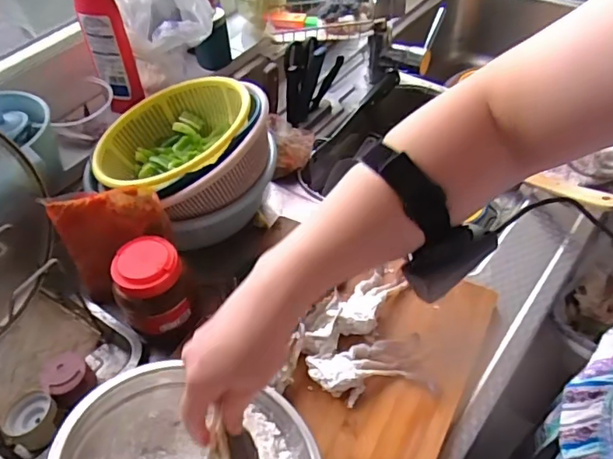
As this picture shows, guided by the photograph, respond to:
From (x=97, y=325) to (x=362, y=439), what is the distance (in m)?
0.329

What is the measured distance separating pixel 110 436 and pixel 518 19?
55.24 inches

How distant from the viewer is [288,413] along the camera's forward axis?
492 millimetres

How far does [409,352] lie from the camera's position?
22.62 inches

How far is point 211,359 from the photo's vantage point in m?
0.370

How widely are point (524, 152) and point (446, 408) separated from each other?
29.9 centimetres

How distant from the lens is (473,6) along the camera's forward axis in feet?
4.456

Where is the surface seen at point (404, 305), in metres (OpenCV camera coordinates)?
(0.111, 0.087, 0.615)

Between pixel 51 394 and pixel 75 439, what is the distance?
0.153 meters

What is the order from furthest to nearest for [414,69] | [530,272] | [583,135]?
[414,69], [530,272], [583,135]

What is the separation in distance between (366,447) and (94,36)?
64.1cm

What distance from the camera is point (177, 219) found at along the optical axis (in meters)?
0.623

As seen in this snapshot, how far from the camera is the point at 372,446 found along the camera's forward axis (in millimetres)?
516

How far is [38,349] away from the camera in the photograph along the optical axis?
627mm

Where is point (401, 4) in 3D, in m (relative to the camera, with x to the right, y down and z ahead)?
(0.163, -0.388, 0.937)

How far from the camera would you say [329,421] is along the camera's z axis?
52.9 cm

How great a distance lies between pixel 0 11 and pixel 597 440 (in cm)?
108.8

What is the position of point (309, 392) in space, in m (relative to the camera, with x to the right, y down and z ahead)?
(0.002, 0.167, 0.547)

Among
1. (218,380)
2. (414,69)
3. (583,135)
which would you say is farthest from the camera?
(414,69)

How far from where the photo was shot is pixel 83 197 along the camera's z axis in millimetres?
573

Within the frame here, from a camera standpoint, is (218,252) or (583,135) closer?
(583,135)

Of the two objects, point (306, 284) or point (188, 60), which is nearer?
point (306, 284)
